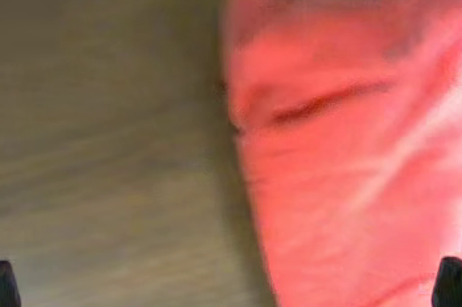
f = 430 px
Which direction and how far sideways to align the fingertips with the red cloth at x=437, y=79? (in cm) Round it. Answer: 13 cm to the right.
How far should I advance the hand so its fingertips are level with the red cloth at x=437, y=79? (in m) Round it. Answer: About 0.19 m.
